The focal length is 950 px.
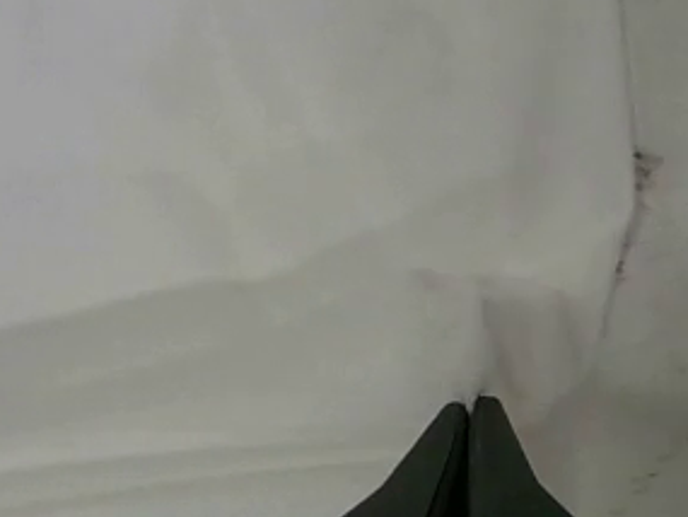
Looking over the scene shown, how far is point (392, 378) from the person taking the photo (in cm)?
21.1

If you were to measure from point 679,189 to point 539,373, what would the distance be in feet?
0.155

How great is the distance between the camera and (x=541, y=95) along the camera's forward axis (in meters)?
0.177

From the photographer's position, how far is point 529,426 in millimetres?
190

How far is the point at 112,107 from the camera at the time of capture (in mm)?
256

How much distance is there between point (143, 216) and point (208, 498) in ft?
0.250

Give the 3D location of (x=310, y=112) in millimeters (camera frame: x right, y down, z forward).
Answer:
(-7, -32, 214)

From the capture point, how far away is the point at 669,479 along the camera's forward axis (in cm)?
17.1

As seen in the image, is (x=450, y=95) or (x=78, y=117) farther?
(x=78, y=117)

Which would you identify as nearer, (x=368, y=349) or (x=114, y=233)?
(x=368, y=349)

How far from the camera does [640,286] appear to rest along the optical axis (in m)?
0.170

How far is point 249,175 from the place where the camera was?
0.751 ft

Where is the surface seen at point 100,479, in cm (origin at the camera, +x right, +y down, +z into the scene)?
(-7.0, 6.4, 28.8)

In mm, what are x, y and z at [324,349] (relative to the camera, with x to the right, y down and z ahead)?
(-4, 21, 222)

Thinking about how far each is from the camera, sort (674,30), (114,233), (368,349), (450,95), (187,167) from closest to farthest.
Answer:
(674,30)
(450,95)
(368,349)
(187,167)
(114,233)

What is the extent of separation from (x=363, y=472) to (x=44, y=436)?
12.3 centimetres

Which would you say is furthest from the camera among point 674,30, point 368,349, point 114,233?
point 114,233

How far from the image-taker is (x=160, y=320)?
0.258 metres

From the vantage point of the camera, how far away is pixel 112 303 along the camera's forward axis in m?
0.270

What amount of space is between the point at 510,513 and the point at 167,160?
17.0 cm

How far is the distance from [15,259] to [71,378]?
0.127ft

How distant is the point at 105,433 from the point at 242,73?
0.116m

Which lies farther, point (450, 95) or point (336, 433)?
point (336, 433)
